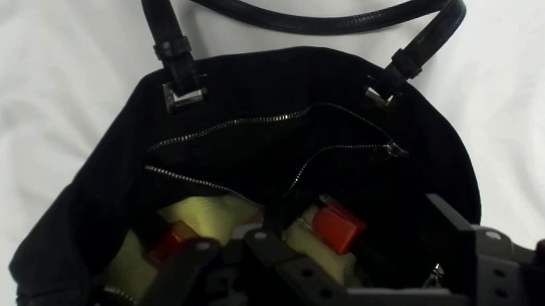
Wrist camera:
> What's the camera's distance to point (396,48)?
~12.5 inches.
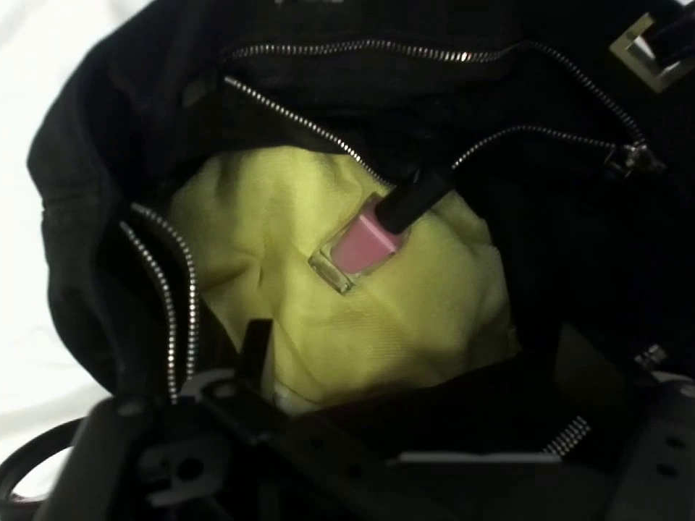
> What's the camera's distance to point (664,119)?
~8.3 inches.
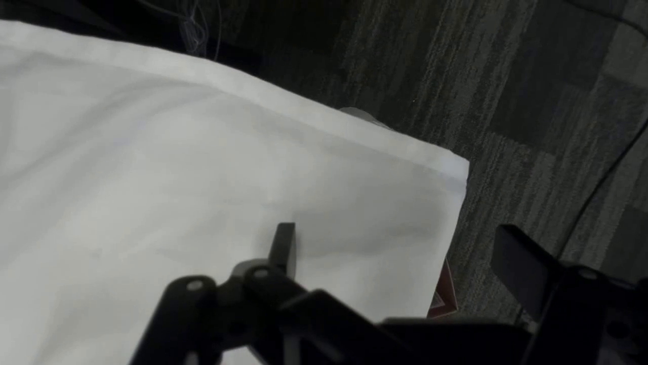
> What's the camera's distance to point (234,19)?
~40.9 inches.
